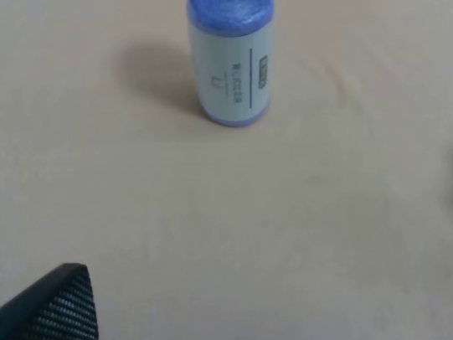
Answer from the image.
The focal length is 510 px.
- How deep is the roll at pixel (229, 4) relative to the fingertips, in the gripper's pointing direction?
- roughly 271 mm
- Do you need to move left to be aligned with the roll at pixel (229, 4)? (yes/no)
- yes
